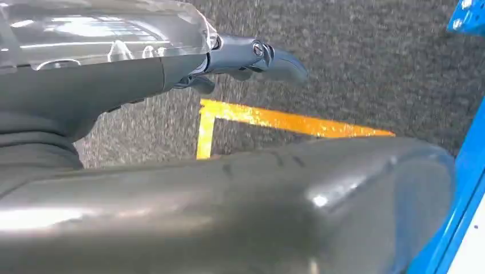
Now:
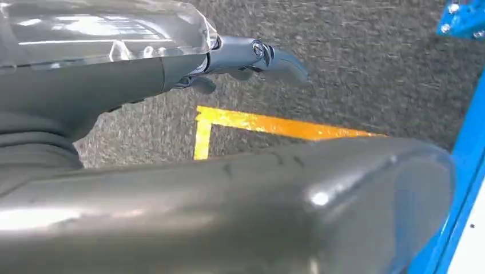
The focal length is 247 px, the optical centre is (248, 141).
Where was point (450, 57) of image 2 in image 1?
[460, 54]
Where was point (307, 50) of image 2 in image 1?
[314, 44]
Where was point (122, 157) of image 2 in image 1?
[125, 148]
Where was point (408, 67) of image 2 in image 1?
[416, 63]
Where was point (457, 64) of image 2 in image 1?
[467, 61]
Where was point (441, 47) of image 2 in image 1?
[452, 43]
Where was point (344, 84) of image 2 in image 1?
[349, 80]
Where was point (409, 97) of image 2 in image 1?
[416, 94]
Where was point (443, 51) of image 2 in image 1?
[453, 48]
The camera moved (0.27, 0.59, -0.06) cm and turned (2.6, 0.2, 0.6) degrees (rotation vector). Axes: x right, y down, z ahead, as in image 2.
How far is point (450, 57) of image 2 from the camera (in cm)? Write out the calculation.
Same point in image 1: (460, 54)
Lens distortion: small
Without the rotation = (460, 54) rotated by (-2.6, -0.2, -0.6) degrees = (455, 64)
Disparity in y = 64 - 57 = 7 px, too small to triangulate
Estimated depth ~ 19.9 cm
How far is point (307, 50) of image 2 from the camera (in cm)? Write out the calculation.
Same point in image 1: (314, 44)
Lens distortion: small
Without the rotation = (314, 44) rotated by (-2.6, -0.2, -0.6) degrees = (311, 56)
Disparity in y = 56 - 50 = 6 px, too small to triangulate
Estimated depth ~ 23.5 cm
